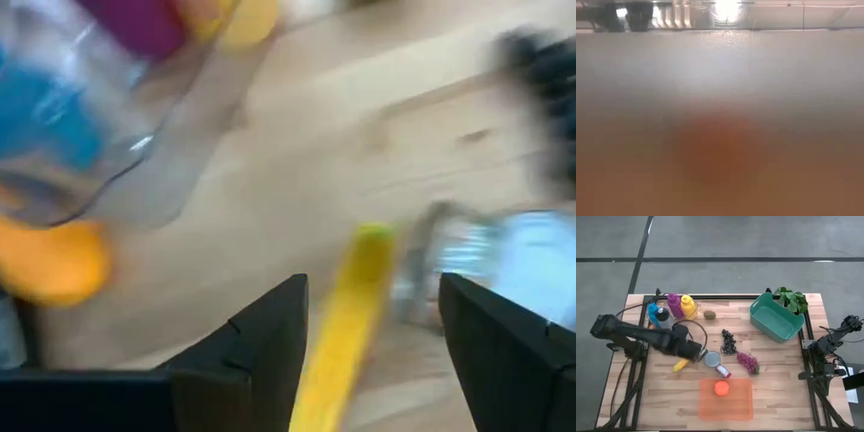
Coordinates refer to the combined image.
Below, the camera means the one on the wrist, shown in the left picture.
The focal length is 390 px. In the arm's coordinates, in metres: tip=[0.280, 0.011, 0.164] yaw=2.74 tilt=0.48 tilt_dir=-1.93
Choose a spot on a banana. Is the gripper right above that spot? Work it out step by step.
Banana: at (344, 330)
Going straight down, the gripper lands at: (361, 276)
Error right in the image ≈ -0.013 m
Error up in the image ≈ -0.037 m
Image right, in the arm's axes = (cos(yaw), sin(yaw)) = (cos(2.74), sin(2.74)) = (-0.920, 0.391)
Image up, in the arm's axes = (-sin(yaw), cos(yaw)) = (-0.391, -0.920)
Move = error right × image right + error up × image up = -0.013 × (-0.920, 0.391) + (-0.037) × (-0.391, -0.920) = (0.026, 0.029) m
Goal = tip + move = (0.280, 0.011) + (0.026, 0.029) = (0.306, 0.040) m
Distance to move = √(0.026² + 0.029²) = 0.039 m
Lined up (within 0.02 m)? 0.039 ≥ 0.02, so no
